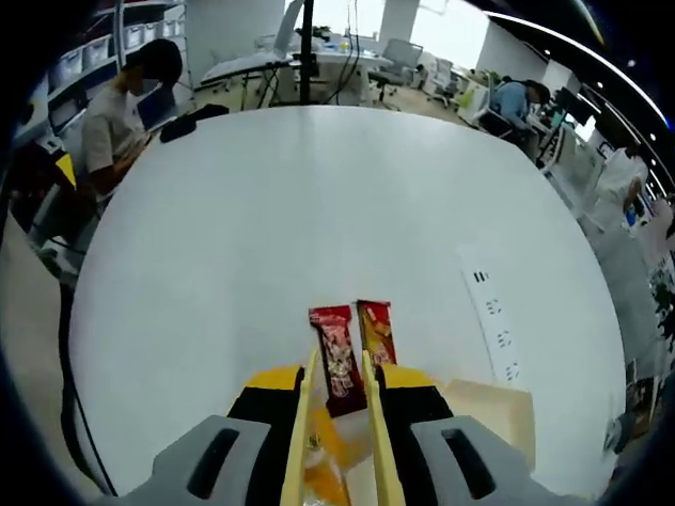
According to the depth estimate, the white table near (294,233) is ten inches from the camera.
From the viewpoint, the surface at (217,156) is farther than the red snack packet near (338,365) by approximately six inches.
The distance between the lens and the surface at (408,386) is three inches.
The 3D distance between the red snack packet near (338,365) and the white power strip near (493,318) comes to seven inches.
